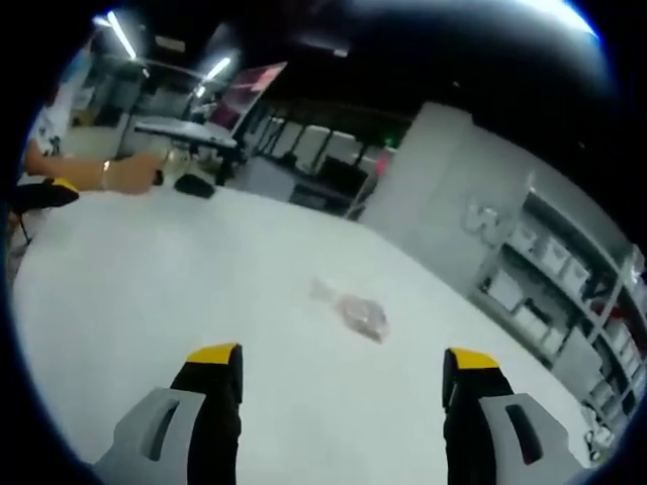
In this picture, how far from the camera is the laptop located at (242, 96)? 0.439 meters
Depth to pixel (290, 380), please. 0.160 meters
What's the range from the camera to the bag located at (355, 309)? 0.288 meters
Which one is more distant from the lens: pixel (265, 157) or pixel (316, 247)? Pixel (265, 157)
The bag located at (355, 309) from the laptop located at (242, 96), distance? 0.612 meters
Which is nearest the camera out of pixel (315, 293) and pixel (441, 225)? Pixel (315, 293)
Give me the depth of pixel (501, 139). 1.931 meters
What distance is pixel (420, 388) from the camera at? 0.215 meters
